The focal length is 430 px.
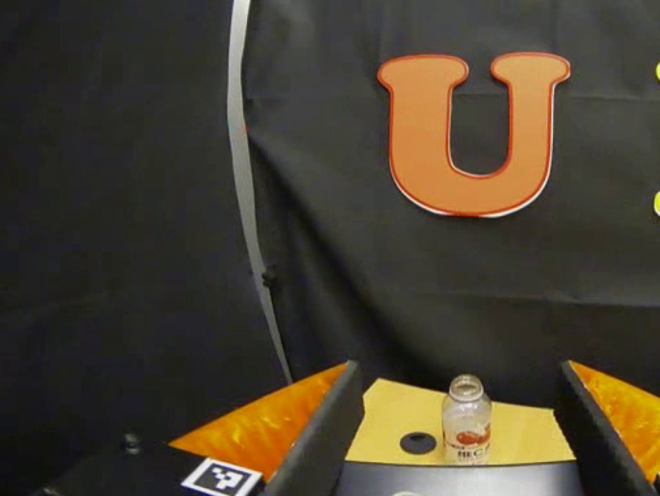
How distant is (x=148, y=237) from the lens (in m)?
0.69

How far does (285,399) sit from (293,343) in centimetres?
78.0

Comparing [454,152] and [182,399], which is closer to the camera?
[454,152]

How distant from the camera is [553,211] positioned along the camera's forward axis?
52.7cm

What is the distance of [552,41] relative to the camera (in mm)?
465

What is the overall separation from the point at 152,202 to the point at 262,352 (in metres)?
0.41

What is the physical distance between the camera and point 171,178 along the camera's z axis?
2.263ft

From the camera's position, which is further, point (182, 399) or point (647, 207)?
point (182, 399)

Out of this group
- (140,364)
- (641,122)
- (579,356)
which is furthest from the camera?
(140,364)

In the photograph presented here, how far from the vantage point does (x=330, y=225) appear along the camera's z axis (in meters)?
0.72

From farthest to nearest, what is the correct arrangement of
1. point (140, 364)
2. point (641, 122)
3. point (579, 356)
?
point (140, 364), point (579, 356), point (641, 122)

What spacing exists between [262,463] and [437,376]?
0.68m

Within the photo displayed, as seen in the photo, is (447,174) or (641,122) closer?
(641,122)

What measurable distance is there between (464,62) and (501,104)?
0.314 ft

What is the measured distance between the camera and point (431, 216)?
62.5cm

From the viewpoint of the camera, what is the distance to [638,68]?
1.337 feet

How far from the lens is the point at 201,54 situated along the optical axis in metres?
0.66

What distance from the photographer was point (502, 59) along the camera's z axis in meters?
0.51

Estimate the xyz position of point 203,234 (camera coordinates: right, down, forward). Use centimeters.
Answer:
(-23.8, -2.1, 75.0)

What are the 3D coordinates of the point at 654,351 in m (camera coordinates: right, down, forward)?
(0.488, 0.209, 0.496)

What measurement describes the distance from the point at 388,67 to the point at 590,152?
350mm

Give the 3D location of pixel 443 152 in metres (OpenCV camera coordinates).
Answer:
(0.167, -0.163, 0.593)

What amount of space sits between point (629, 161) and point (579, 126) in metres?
0.09
